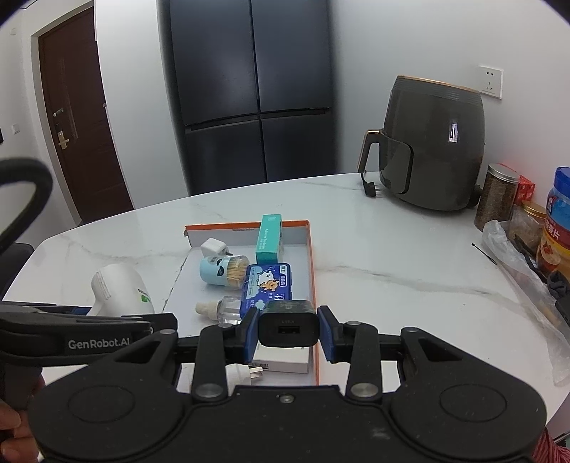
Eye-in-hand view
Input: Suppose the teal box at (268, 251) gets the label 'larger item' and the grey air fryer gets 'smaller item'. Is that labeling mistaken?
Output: yes
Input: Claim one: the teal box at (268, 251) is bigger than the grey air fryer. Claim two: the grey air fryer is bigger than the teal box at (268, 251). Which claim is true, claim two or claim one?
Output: claim two
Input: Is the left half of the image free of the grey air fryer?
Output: yes
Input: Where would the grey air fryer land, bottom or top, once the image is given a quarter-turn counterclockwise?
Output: top
